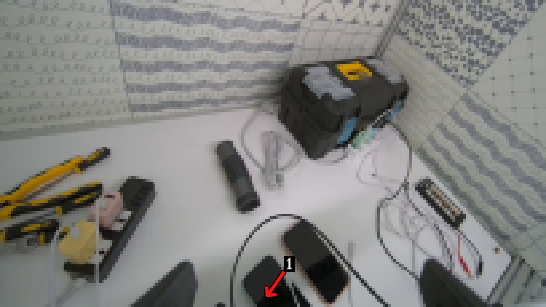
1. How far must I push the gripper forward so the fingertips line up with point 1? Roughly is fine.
0.19 m.
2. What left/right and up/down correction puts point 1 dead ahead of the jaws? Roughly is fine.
0.07 m to the left and 0.33 m down.
